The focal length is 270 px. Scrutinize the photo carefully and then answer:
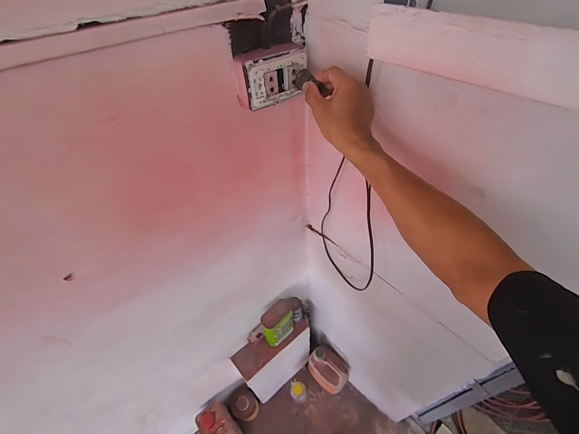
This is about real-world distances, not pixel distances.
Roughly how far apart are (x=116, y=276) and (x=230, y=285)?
12.84 inches

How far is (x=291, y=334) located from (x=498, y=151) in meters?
0.92

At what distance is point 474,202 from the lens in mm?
416

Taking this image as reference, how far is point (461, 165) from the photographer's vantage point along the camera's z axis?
1.310 ft

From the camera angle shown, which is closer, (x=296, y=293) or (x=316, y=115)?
(x=316, y=115)

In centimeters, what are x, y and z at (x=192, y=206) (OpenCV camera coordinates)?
(-20.4, -2.3, 56.9)

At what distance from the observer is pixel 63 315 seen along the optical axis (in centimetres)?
49.5

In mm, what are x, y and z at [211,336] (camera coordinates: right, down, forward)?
(-257, 393, 887)

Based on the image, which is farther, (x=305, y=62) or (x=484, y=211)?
(x=305, y=62)

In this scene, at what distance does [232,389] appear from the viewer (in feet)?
3.79

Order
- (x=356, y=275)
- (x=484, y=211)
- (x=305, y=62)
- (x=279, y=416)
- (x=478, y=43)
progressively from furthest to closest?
(x=279, y=416) → (x=356, y=275) → (x=305, y=62) → (x=484, y=211) → (x=478, y=43)

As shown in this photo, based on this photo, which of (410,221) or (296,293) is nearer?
(410,221)

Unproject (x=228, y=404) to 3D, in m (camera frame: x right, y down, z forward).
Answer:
(-0.262, 0.805, 1.156)

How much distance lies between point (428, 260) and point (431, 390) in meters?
0.77

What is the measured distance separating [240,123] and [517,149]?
421 millimetres

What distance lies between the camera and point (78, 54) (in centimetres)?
31.4

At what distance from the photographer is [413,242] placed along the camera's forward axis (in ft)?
1.19

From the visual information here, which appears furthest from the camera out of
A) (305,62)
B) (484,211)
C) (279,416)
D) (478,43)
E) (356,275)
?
(279,416)

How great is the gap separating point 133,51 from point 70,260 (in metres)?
0.34

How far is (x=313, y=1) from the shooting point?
438 mm

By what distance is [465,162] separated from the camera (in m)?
0.39

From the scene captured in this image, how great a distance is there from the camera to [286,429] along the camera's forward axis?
1226 mm

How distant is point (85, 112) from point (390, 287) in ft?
2.31
